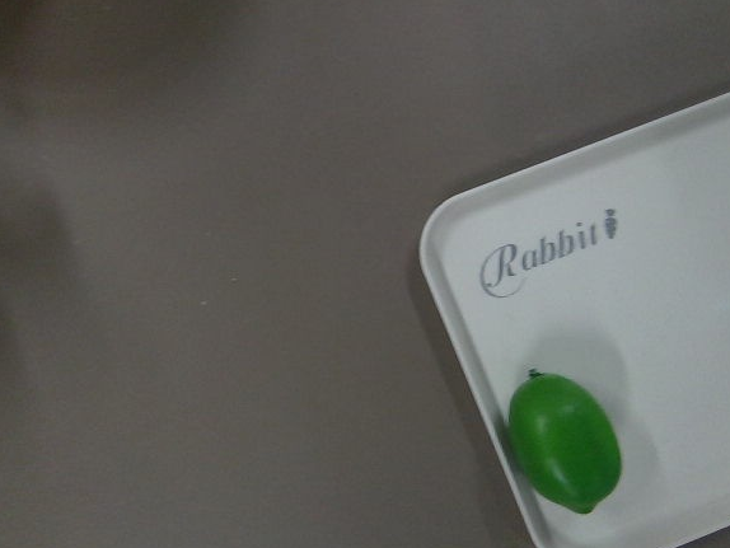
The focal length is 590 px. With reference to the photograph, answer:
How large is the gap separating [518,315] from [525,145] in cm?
9.7

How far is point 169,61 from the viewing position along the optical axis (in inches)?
13.38

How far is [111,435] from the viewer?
0.330 metres

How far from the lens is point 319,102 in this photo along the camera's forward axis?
33.8cm

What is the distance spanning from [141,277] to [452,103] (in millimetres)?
201

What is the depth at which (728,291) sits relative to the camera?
32.8 cm

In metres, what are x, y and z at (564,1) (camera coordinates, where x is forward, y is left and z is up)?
(0.340, -0.116, 0.158)

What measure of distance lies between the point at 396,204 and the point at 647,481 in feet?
0.685

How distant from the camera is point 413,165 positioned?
336 mm

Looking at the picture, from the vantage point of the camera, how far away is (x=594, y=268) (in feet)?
1.082

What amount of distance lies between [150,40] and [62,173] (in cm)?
9.1

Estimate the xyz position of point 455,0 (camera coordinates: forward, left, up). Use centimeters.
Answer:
(34.0, -5.3, 15.8)

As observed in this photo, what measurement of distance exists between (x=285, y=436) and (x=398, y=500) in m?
0.072

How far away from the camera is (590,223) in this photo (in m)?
0.331

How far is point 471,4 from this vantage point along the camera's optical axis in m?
0.340

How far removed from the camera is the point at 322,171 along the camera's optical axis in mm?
336

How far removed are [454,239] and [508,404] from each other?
3.80 inches

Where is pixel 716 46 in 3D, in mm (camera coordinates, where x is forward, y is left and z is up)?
(337, -205, 133)
